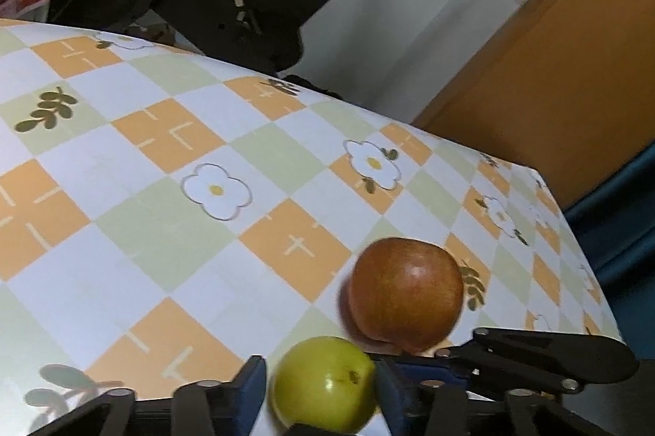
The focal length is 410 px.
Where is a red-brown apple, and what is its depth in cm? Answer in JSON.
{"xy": [406, 296], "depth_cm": 18.9}
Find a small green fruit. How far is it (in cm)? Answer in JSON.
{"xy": [323, 382], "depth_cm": 14.9}
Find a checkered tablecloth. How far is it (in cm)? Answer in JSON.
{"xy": [110, 206], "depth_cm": 18.1}
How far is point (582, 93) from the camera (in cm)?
47.4
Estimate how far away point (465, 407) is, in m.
0.092
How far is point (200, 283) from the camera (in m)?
0.189
